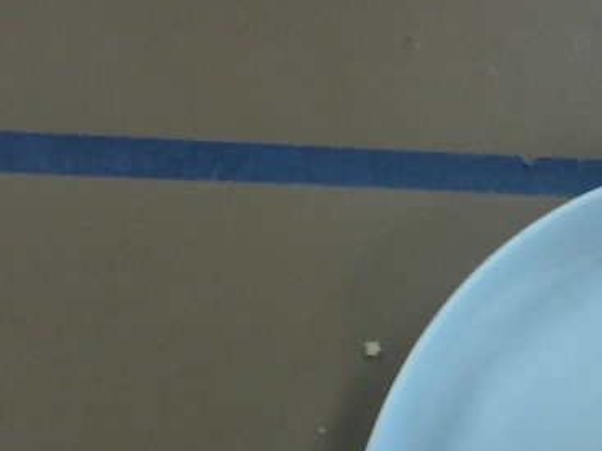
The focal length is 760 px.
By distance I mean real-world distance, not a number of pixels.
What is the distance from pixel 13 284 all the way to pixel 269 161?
6.2 cm

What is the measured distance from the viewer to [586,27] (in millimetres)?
191

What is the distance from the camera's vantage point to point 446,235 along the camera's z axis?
0.178m

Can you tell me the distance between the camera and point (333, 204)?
17.8 centimetres

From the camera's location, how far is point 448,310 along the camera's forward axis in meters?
0.162

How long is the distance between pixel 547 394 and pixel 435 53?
85 mm

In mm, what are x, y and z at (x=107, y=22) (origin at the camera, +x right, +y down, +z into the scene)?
(-46, -49, 184)

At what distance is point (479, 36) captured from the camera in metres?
0.189

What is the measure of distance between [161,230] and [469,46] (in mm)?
88

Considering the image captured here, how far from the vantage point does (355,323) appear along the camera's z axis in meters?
0.172

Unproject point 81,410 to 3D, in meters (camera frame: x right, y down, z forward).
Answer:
(-0.047, 0.039, 0.166)

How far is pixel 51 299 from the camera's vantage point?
170 millimetres

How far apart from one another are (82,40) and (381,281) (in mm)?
90

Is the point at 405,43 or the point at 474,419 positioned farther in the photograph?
the point at 405,43

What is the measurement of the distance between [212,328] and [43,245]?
4.2 cm

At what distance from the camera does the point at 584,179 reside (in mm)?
183

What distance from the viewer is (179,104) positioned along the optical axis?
0.181m

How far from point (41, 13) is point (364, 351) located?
110mm

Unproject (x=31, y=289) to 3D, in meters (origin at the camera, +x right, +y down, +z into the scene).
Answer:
(-0.059, 0.014, 0.170)
